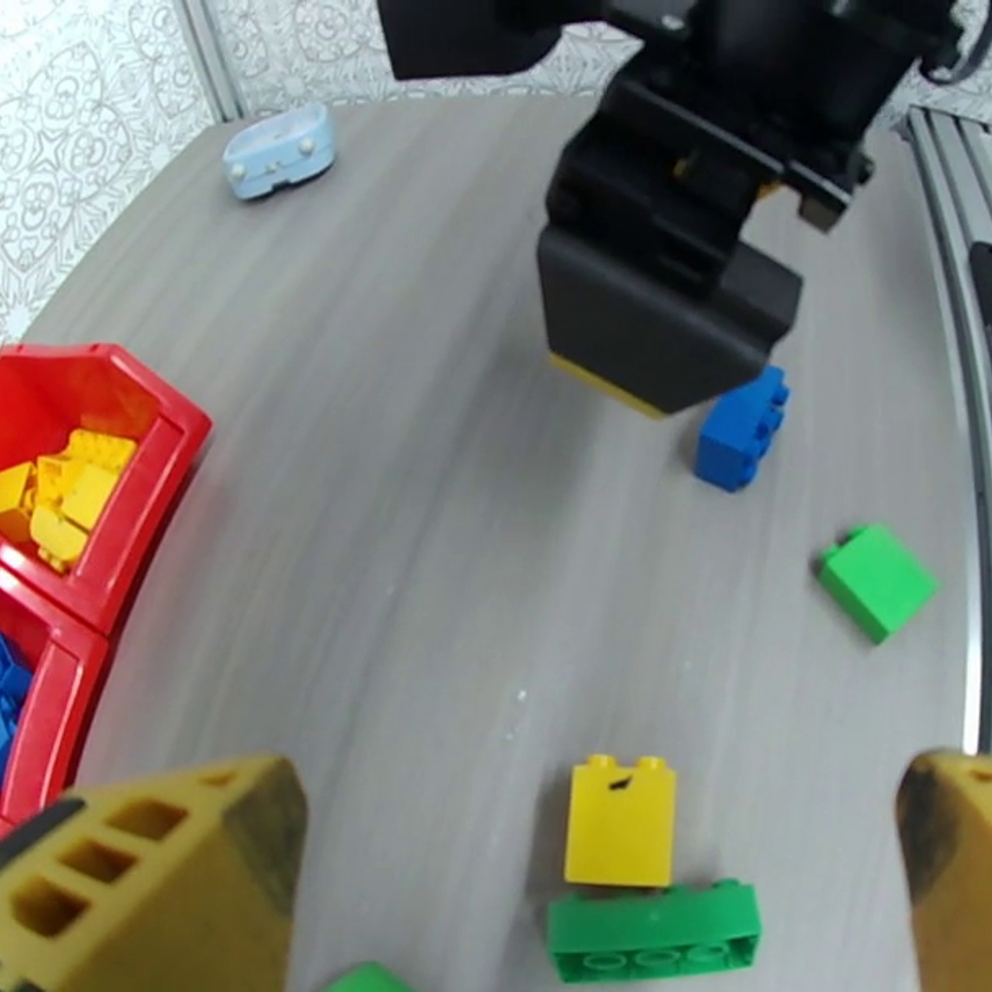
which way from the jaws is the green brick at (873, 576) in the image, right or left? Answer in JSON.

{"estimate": "right"}

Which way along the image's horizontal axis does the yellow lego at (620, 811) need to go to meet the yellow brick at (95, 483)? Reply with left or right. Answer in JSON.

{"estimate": "left"}

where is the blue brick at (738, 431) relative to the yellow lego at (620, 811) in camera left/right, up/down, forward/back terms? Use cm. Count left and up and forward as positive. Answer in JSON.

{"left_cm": -4.9, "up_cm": 12.0, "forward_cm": 7.3}

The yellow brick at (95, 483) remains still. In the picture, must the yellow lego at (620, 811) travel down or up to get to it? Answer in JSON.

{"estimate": "up"}

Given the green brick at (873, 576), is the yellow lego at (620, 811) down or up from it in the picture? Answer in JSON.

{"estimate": "down"}

